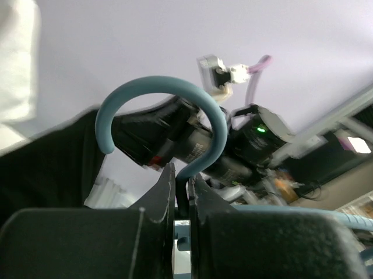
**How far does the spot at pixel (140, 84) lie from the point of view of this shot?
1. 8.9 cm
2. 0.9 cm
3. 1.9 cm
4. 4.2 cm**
1.

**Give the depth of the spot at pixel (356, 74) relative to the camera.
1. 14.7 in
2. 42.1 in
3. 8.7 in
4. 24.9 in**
4.

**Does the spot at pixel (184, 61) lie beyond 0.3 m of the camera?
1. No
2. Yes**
2.

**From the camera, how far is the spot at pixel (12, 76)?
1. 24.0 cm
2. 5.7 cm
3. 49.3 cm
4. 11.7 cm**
1.

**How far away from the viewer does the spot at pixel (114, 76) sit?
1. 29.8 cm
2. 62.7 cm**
2.

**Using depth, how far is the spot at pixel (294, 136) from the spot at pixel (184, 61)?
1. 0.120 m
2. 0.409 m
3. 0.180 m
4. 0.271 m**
2.

